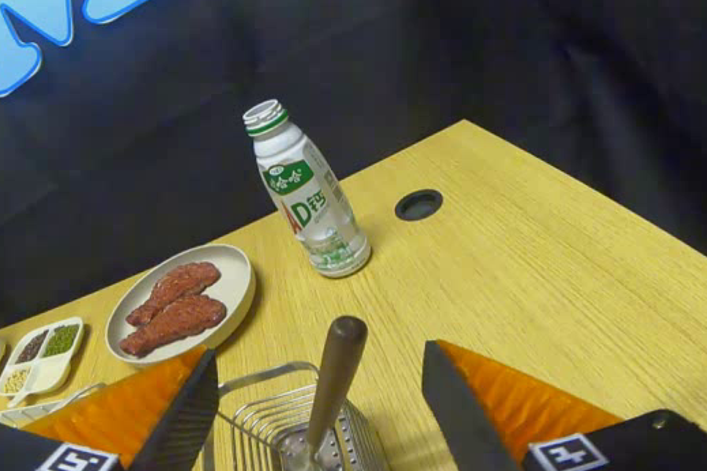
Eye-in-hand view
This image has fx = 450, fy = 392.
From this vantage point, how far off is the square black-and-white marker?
2 inches
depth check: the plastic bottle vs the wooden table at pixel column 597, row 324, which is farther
the plastic bottle
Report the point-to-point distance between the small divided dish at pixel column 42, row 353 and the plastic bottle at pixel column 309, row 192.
19 inches
